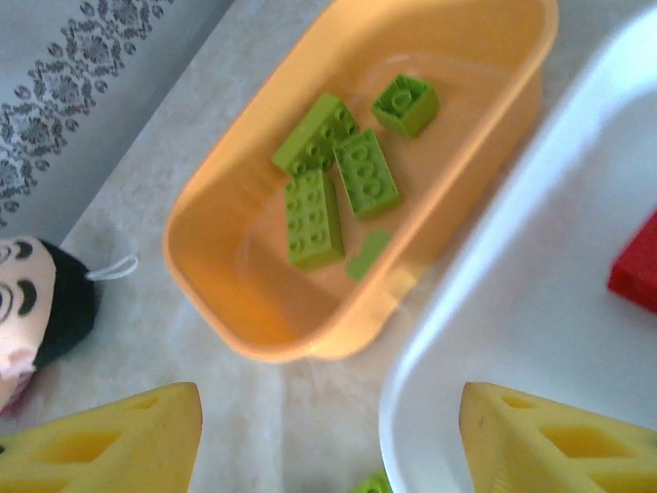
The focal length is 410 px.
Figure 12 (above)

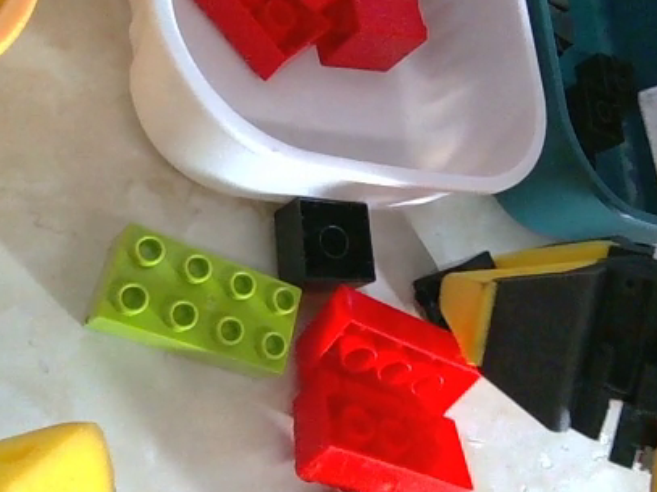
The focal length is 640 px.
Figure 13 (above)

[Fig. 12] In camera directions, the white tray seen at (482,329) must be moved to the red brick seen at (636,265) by 0.048 m right, 0.032 m up and 0.036 m back.
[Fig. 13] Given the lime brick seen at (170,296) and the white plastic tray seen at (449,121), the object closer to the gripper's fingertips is the lime brick.
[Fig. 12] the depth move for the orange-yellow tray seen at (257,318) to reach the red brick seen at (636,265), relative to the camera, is closer
